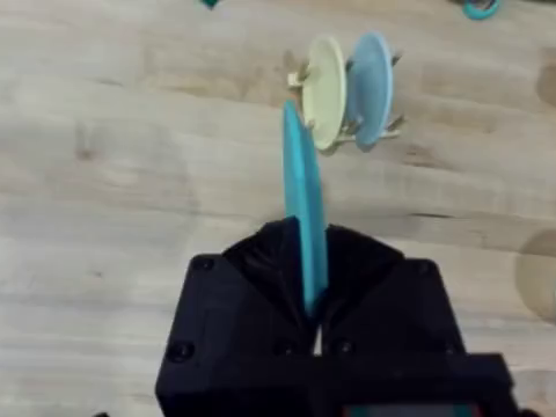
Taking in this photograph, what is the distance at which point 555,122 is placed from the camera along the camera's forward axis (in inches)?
20.55

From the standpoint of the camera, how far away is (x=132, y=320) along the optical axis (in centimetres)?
47.7

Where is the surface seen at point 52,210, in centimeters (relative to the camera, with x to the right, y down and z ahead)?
(-24.2, 0.2, 47.7)

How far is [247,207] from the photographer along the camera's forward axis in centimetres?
49.1

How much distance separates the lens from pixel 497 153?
20.26 inches

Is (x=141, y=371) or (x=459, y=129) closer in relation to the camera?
(x=141, y=371)

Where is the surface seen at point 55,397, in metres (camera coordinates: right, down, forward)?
(-0.234, 0.200, 0.468)

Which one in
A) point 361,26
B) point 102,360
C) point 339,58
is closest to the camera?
point 339,58

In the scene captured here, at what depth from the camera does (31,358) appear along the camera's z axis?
1.537 ft

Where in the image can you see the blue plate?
(305, 197)

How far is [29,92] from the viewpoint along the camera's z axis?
48.1 centimetres

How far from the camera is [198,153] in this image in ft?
1.610

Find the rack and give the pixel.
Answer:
[350,97]

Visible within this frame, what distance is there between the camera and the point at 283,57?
0.502 m

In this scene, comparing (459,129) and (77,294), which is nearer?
(77,294)

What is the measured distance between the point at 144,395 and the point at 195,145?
280mm

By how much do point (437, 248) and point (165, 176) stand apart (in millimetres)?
332

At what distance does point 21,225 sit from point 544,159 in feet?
2.042

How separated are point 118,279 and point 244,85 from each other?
26.1 cm
